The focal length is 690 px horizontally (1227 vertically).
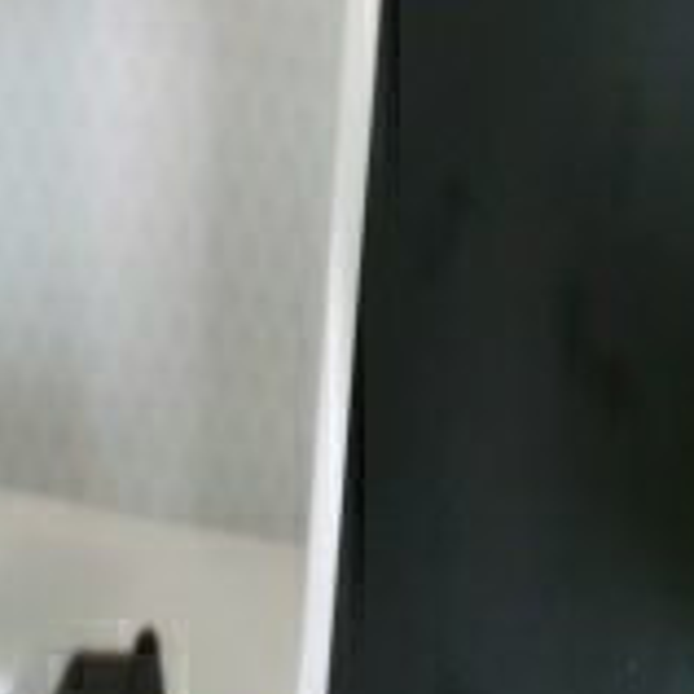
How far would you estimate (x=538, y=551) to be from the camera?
158 millimetres

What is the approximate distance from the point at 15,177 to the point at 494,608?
116 millimetres

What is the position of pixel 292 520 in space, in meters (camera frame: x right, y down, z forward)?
(-0.012, 0.022, 0.158)

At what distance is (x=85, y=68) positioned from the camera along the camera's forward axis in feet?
0.472

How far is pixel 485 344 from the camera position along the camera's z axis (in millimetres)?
151

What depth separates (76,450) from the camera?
156 mm

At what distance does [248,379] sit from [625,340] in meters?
0.084

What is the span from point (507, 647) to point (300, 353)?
0.063 m

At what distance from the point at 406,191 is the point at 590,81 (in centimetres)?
4.1

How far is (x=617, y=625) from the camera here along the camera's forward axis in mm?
161

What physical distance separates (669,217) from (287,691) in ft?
0.318

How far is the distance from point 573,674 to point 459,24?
0.296ft

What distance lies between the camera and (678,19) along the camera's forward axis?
13.9 cm

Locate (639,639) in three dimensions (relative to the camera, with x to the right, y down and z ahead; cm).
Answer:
(7.0, 3.9, 16.1)

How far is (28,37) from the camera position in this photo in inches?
5.64

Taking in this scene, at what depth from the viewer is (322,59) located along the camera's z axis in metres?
0.142

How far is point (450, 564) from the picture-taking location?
15.9 centimetres

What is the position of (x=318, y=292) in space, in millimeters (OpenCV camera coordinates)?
(-6, -7, 150)
